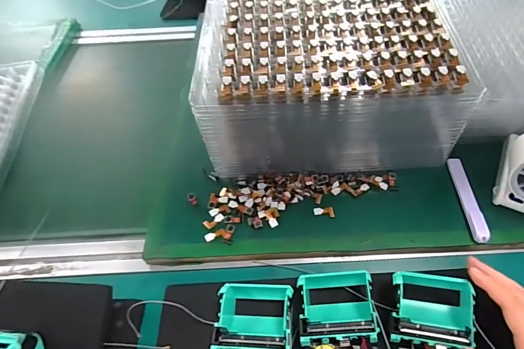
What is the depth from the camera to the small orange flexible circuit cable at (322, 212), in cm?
39.5
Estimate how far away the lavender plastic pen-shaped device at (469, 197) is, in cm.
39.6
